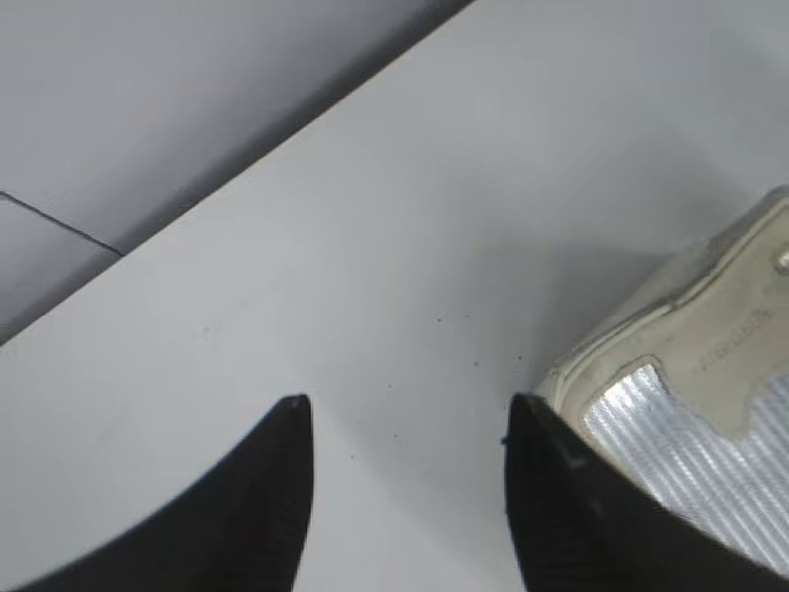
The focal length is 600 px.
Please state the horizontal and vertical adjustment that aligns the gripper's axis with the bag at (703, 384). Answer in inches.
5.2 right and 2.6 down
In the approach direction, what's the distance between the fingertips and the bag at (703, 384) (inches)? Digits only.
5.4
